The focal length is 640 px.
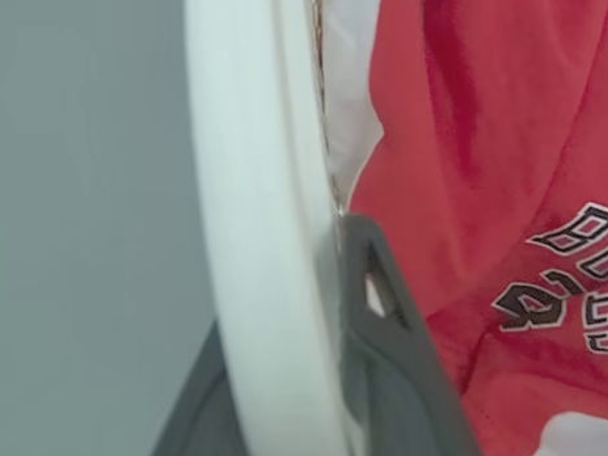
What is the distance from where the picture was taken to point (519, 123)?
0.14 meters

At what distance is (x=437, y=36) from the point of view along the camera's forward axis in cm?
15.1

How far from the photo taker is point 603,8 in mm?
151

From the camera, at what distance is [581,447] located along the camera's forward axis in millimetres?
186

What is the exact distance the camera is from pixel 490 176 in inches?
5.78

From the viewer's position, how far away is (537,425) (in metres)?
0.18

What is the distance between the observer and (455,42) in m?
0.15
